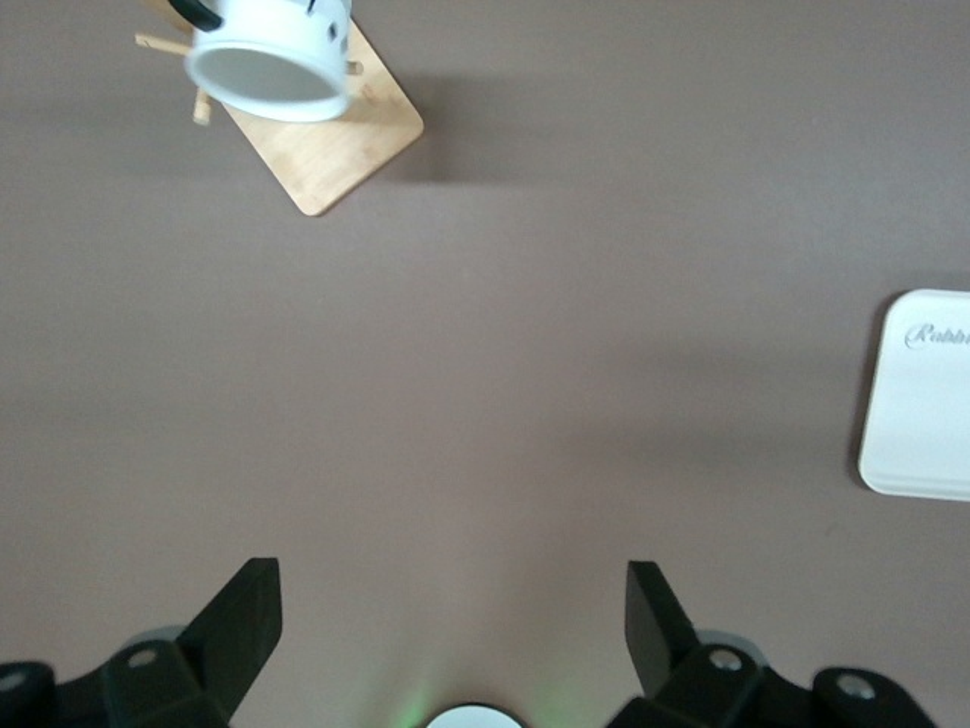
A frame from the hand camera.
Q1. What translation, sideways and vertical only, points the jaws at the cup at column 267, row 56?
a) right 12.1 cm, up 23.0 cm
b) right 12.1 cm, down 23.0 cm
c) left 12.1 cm, up 23.0 cm
d) left 12.1 cm, down 23.0 cm
A1. c)

Q2. Report the distance the cup at column 267, row 56 lies ahead of the fingertips along the gripper's heading.
a) 10.7 cm
b) 5.7 cm
c) 19.9 cm
d) 3.0 cm
A2. c)

